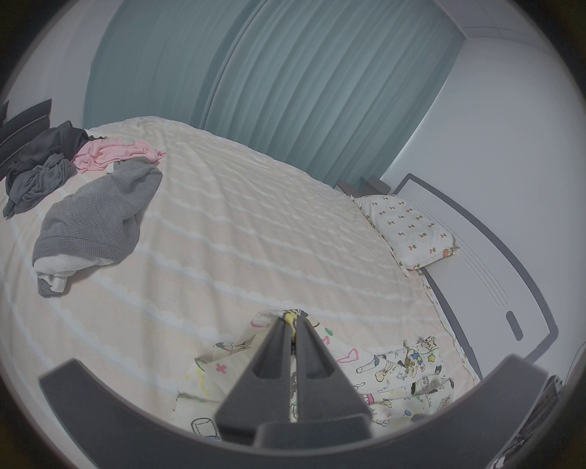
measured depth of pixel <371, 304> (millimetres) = 359
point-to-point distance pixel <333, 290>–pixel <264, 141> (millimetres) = 1285
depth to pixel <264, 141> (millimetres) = 1193
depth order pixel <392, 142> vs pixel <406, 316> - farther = pixel <392, 142>
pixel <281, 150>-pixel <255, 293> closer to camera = pixel <255, 293>
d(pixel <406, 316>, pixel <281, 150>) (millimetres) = 1380
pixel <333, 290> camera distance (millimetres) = 338
